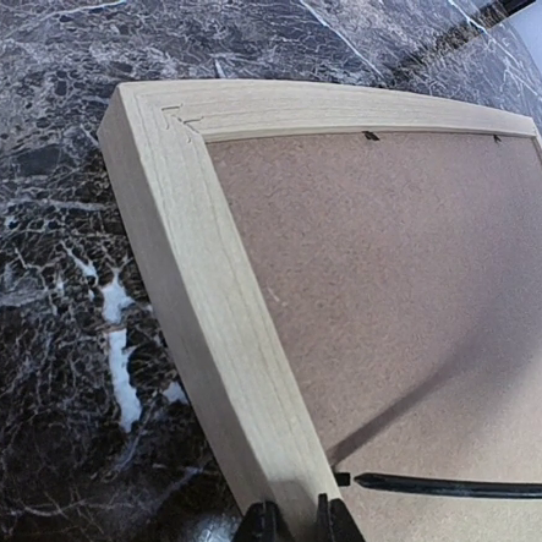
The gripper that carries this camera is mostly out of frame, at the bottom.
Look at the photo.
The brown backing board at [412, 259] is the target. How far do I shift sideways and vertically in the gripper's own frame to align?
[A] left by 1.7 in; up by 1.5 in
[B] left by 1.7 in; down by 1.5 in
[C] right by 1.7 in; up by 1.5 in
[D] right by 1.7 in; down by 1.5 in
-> [C] right by 1.7 in; up by 1.5 in
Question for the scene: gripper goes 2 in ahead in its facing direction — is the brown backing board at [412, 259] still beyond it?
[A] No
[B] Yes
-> [B] Yes
